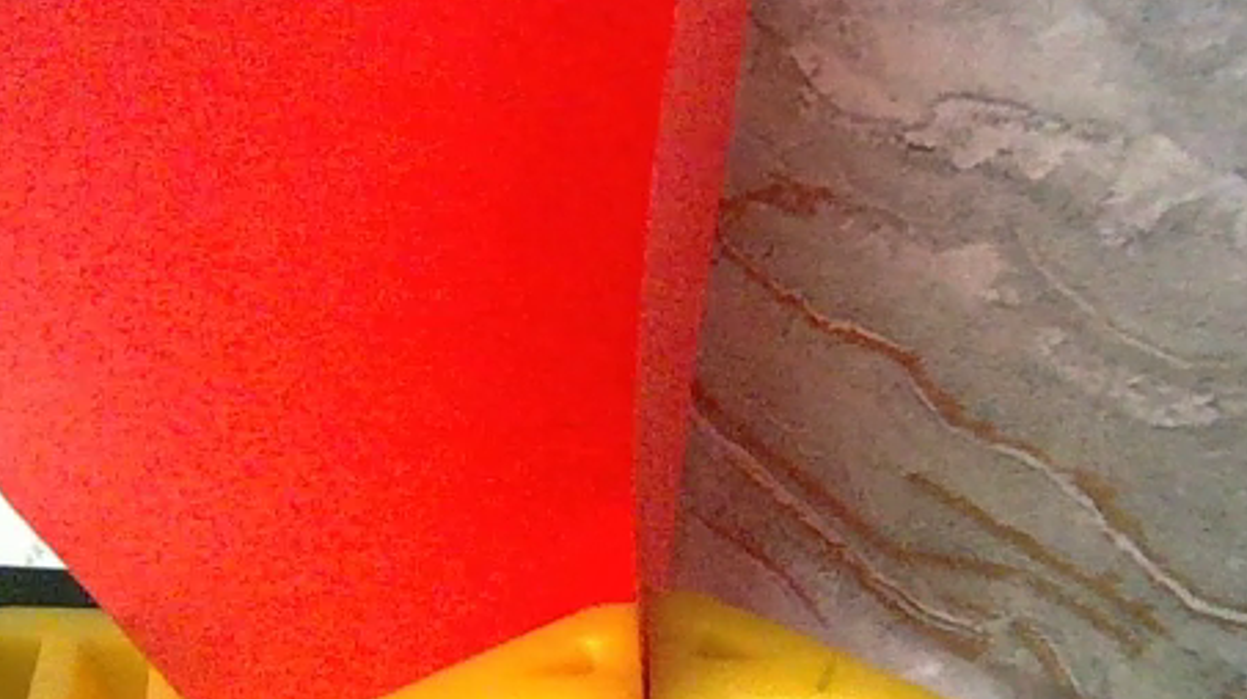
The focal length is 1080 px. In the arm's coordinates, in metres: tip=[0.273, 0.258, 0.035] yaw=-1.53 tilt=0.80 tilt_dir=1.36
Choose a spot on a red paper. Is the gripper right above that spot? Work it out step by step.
Red paper: pixel (249, 31)
Going straight down, the gripper lands at: (789, 560)
Error right in the image ≈ -0.026 m
Error up in the image ≈ 0.053 m
Image right, in the arm's axes = (cos(yaw), sin(yaw)) = (cos(-1.53), sin(-1.53)) = (0.041, -0.999)
Image up, in the arm's axes = (-sin(yaw), cos(yaw)) = (0.999, 0.041)
Move = error right * image right + error up * image up = -0.026 * (0.041, -0.999) + 0.053 * (0.999, 0.041) = (0.052, 0.028) m
Target = tip + move = (0.273, 0.258) + (0.052, 0.028) = (0.325, 0.286) m
Distance to move = sqrt(0.052^2 + 0.028^2) = 0.059 m
Lined up (within 0.02 m)? 0.059 >= 0.02, so no
